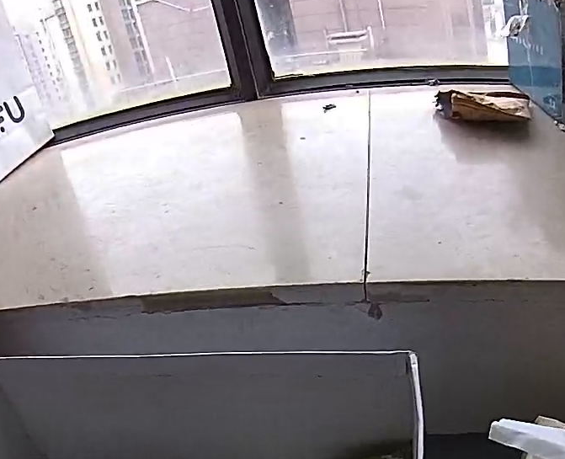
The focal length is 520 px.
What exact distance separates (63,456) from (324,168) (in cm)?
32.6

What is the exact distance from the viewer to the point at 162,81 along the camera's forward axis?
33.88 inches

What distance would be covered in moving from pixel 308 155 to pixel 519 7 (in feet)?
1.186

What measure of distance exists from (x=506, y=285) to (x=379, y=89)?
20.12 inches

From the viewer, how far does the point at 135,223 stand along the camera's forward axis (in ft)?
1.422

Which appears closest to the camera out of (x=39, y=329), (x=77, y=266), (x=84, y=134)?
(x=39, y=329)

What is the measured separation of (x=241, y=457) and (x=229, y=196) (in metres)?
0.224

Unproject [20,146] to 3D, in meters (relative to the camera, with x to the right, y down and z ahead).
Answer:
(-0.430, -0.164, 0.796)

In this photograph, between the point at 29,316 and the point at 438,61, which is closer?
the point at 29,316

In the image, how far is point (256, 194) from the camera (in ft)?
1.426

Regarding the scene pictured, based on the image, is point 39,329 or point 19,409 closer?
point 19,409

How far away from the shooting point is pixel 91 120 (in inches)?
34.71

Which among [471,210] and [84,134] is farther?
[84,134]

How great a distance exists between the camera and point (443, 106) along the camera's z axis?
56.6cm

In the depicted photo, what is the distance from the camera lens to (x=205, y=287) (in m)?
0.315

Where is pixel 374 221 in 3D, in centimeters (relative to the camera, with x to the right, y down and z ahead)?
(6.3, -0.7, 35.8)

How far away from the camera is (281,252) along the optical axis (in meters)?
0.338

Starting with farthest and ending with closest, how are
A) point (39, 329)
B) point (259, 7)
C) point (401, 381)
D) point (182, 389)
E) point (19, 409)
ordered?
point (259, 7)
point (39, 329)
point (19, 409)
point (182, 389)
point (401, 381)

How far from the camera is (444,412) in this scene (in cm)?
31.8

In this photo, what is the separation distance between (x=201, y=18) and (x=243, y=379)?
0.690m

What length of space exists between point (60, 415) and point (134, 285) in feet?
0.339

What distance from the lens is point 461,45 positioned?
753mm

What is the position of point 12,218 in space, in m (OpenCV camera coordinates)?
(-0.307, -0.028, 0.544)
